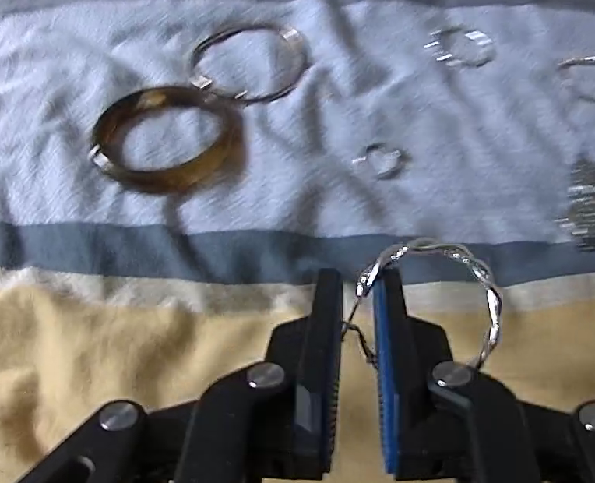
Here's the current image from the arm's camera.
The spot at pixel (236, 154) sits 23.3 cm from the camera.
The camera depth at the spot at pixel (223, 250) is 20.6 cm.
The z-distance from the camera to the spot at pixel (47, 105) is 24.9 cm.
The camera sees the spot at pixel (67, 431) at a depth of 16.8 cm.
The distance from the camera to the spot at pixel (473, 213) is 21.8 cm.
In terms of distance to the camera, between the spot at pixel (285, 216) and the spot at pixel (72, 408) the larger belongs to the spot at pixel (285, 216).
The spot at pixel (285, 216) and the spot at pixel (47, 105) sit about 16.3 cm from each other.
